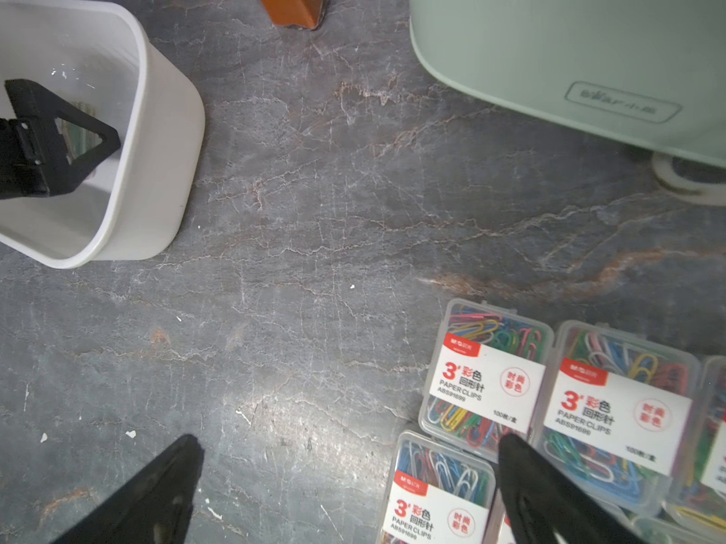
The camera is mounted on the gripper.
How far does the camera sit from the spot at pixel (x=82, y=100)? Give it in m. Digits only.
0.280

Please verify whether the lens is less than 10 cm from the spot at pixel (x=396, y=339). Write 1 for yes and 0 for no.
0

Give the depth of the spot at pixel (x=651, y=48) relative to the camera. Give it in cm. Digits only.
10.6

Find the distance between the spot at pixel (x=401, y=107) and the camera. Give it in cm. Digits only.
20.0

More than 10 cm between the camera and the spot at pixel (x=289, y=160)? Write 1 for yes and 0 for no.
1

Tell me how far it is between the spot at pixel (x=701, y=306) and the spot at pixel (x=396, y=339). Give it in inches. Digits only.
5.9

